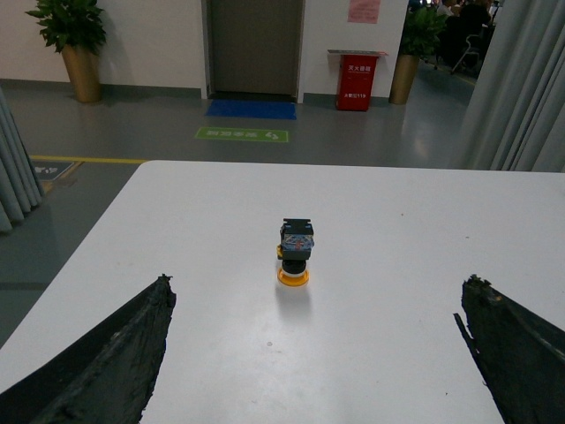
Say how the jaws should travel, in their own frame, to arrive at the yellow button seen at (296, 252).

Right by 0.3 in / down by 6.2 in / forward by 9.4 in.

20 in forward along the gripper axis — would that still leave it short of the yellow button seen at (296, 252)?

No.

